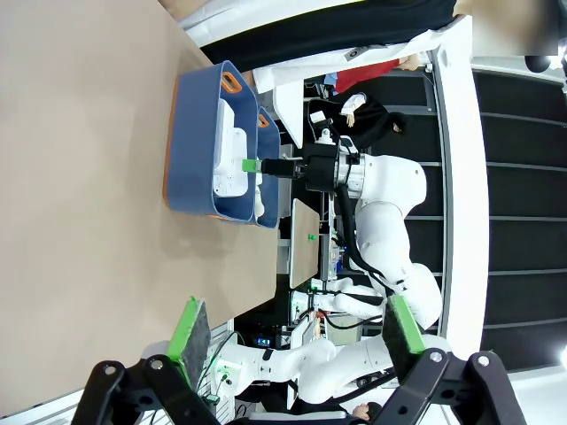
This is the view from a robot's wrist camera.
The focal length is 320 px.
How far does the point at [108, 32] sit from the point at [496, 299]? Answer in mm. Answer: 4514
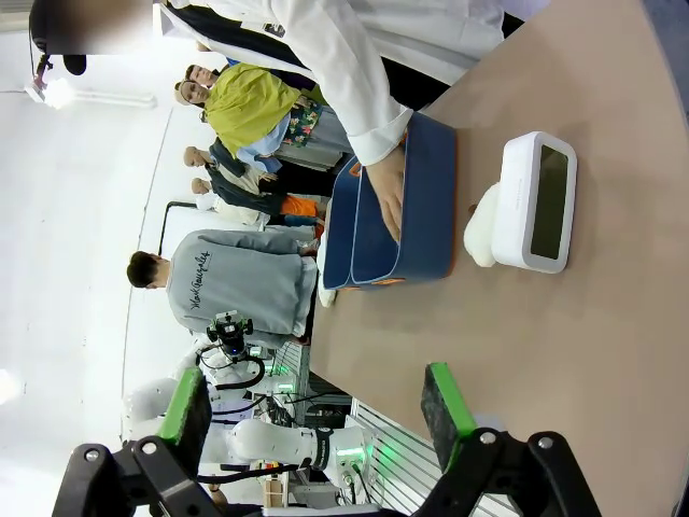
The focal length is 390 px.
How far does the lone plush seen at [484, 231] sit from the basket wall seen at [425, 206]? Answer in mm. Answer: 160
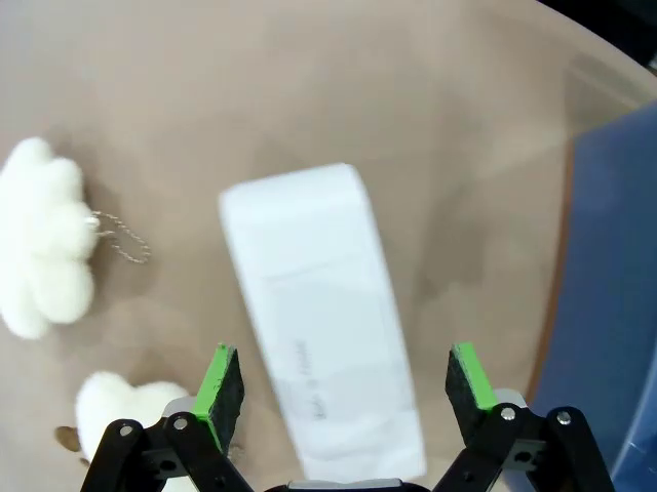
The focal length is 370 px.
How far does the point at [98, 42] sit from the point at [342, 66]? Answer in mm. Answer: 152
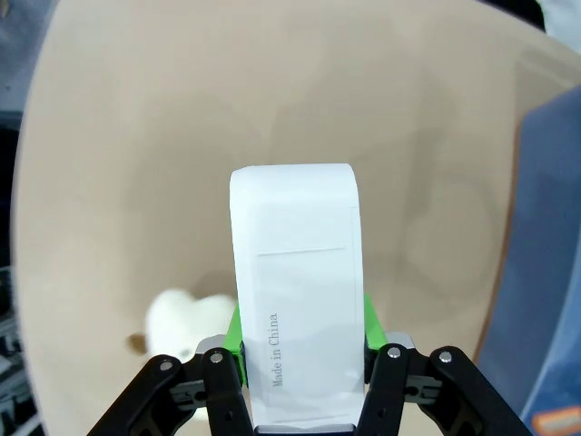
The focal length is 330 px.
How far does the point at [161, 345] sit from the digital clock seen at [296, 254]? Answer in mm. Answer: 147
